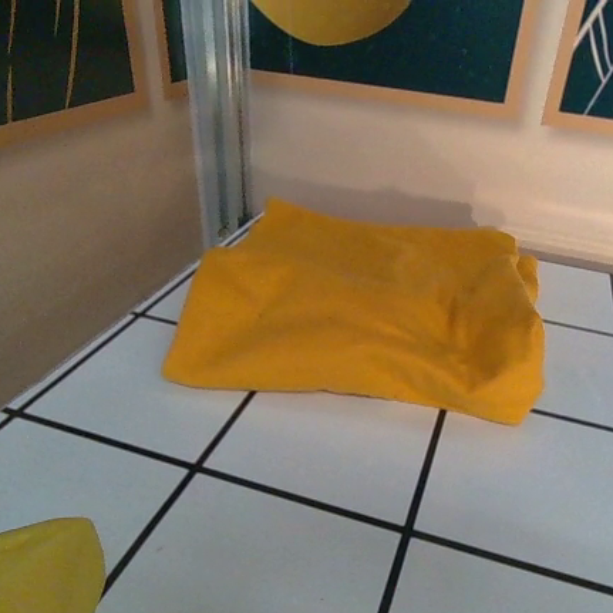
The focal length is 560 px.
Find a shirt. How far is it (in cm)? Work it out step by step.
Location: (360, 307)
Opposite edges: (191, 288), (544, 330)
Apparent size = √((544 − 191)² + (330 − 288)²) = 355 px
Physical size ≈ 19.0 cm
Depth = focal length × physical size ÷ apparent size = 560 × 19.0 ÷ 355 = 30.0 cm
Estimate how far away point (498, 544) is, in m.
0.233
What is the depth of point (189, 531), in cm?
22.7
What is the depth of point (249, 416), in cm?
28.6
